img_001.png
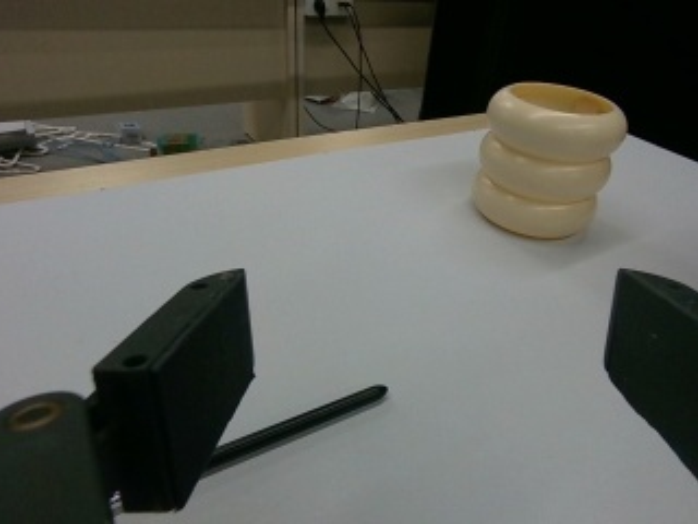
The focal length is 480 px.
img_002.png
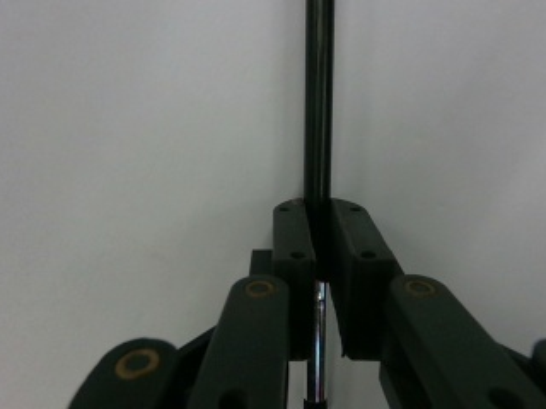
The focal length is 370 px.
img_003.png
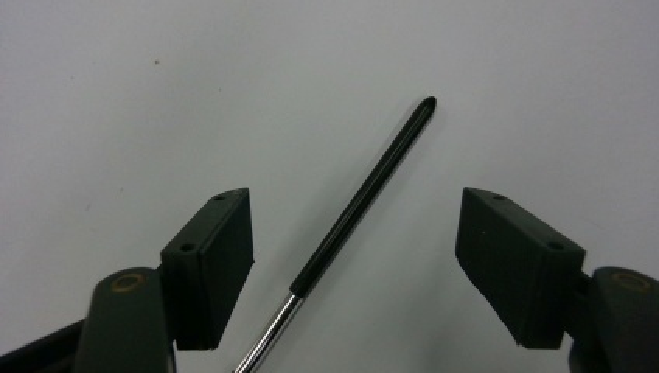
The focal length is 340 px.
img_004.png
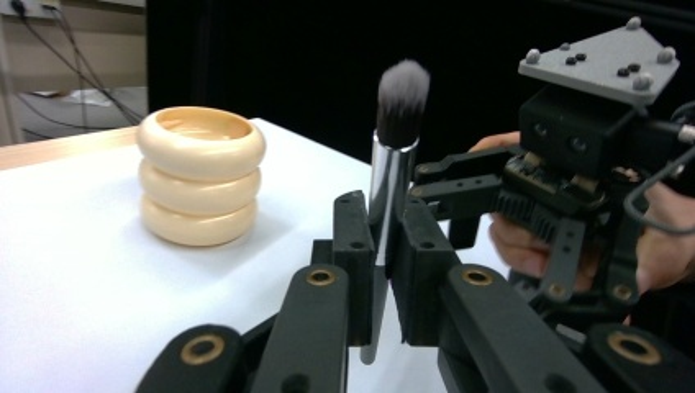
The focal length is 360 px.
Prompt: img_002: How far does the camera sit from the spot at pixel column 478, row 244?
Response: approx. 112 mm

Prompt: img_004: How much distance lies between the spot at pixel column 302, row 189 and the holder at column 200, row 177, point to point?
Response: approx. 189 mm

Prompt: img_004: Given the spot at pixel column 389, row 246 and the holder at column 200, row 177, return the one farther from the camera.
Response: the holder at column 200, row 177

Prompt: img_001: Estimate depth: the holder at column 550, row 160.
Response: approx. 324 mm

